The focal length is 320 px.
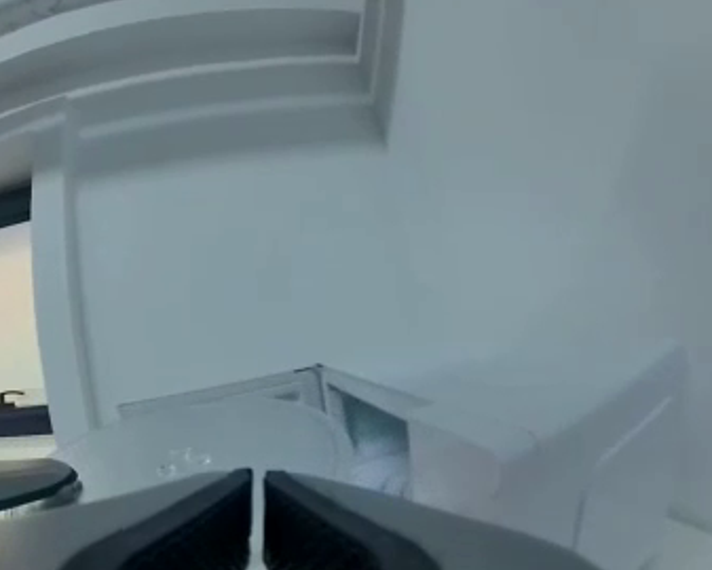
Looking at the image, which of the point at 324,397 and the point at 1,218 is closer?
the point at 324,397

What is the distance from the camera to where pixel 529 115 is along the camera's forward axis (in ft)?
1.640

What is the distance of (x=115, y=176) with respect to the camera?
68.4 centimetres

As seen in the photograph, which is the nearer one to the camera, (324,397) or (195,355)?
(324,397)

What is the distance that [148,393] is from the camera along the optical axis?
2.078 ft

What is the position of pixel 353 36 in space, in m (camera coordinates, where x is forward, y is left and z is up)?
(0.970, -0.039, 0.838)

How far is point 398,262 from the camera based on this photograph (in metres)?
0.904

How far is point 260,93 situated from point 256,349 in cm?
75.3

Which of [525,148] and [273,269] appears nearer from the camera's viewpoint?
[525,148]

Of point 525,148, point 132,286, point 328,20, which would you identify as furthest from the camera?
point 328,20

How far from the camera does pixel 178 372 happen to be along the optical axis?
2.189 feet

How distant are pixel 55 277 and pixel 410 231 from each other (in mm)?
957

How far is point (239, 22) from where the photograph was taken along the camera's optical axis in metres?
0.788

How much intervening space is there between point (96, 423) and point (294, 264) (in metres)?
0.660

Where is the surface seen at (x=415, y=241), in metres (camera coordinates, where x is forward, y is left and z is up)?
(0.917, -0.166, 0.120)

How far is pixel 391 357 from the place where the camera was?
2.803 feet

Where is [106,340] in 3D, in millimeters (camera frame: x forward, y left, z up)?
(616, 604, -133)

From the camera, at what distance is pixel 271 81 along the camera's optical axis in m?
0.885

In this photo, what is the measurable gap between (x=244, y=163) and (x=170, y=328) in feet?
1.599

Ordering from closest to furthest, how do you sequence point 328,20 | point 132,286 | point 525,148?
point 525,148 < point 132,286 < point 328,20

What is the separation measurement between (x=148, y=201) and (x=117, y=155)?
0.187m

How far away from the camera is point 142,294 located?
666 mm

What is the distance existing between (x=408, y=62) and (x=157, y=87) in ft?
2.361
